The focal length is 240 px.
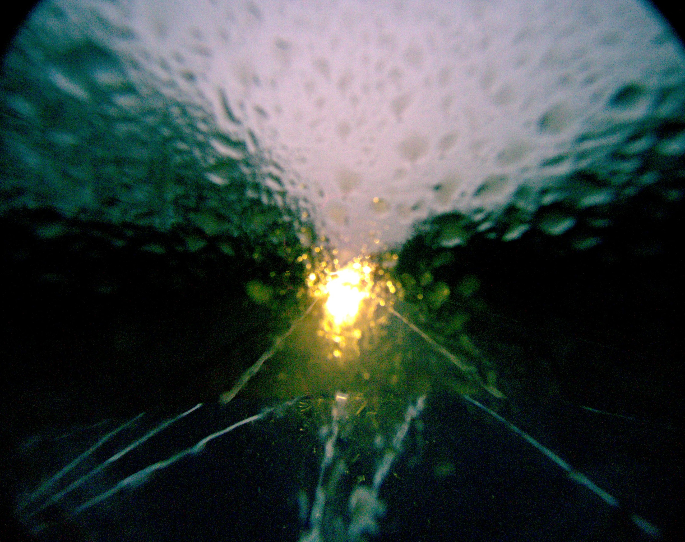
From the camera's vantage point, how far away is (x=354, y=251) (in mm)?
71344

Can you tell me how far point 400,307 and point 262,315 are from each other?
6019mm

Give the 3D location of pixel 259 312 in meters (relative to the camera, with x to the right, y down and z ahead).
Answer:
(-4.05, 1.86, 11.50)

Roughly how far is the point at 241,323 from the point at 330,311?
3.50 meters

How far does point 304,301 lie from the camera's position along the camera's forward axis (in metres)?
14.6

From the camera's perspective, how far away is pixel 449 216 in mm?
31109

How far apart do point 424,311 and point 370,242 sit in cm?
6226

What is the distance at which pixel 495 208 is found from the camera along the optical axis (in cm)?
2649

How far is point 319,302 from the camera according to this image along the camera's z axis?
13.3 metres

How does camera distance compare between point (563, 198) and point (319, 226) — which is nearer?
point (563, 198)

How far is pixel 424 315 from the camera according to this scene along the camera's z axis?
28.9 feet

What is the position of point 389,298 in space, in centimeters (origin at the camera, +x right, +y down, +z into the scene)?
(268, 145, 1420)

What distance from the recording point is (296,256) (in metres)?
49.2

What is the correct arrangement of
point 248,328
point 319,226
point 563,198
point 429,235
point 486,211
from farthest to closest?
point 319,226 > point 429,235 > point 486,211 > point 563,198 > point 248,328

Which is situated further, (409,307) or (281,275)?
(281,275)

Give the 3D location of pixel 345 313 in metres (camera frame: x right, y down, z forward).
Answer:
(0.07, 1.54, 9.28)

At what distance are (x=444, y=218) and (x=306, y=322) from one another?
2890 centimetres

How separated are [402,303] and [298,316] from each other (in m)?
5.13

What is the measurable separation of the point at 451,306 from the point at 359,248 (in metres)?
61.0

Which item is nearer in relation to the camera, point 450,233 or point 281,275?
point 450,233

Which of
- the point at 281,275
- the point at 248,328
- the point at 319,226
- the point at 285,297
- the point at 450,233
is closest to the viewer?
the point at 248,328

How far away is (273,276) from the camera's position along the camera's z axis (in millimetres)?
35371

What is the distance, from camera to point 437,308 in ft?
33.4
